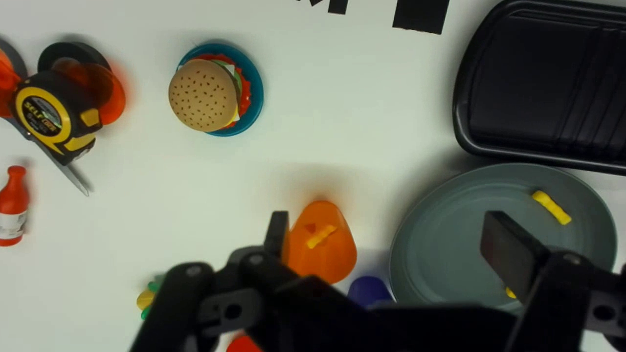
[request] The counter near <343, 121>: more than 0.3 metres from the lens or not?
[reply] yes
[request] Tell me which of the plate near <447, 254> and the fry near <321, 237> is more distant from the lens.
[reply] the plate
